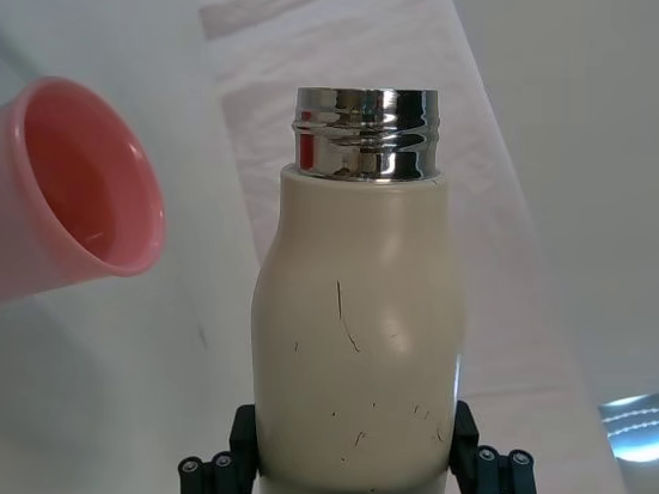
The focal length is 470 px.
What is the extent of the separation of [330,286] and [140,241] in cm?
8.8

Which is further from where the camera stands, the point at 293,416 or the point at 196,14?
the point at 196,14

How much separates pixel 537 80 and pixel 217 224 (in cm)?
65.6

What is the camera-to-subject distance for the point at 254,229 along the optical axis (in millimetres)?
608

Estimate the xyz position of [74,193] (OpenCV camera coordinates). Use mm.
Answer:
(-98, -21, 182)

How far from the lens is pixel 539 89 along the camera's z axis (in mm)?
821

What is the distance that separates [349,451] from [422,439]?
0.023 metres

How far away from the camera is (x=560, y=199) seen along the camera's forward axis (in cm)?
78.6

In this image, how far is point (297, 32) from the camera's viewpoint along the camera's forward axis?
2.093ft

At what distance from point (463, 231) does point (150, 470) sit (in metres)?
0.414

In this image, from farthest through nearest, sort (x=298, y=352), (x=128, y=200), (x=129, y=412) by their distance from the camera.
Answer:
(x=129, y=412) > (x=128, y=200) > (x=298, y=352)

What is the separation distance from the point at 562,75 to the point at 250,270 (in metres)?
0.644

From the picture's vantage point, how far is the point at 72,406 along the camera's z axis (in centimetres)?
22.0

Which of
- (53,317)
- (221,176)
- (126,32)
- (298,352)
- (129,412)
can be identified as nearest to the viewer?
(298,352)

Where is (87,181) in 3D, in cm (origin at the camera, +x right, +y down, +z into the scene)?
(-9.3, -2.5, 18.2)

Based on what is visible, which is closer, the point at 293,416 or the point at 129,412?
the point at 293,416

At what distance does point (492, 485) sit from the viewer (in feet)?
0.460

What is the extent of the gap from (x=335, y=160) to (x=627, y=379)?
0.772m

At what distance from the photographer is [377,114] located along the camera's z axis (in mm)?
119

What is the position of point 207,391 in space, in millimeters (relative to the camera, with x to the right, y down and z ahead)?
(-89, 106, 340)

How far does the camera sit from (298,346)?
13.2 centimetres

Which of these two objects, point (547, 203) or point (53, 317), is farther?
point (547, 203)

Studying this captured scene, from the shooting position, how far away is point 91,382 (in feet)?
0.775
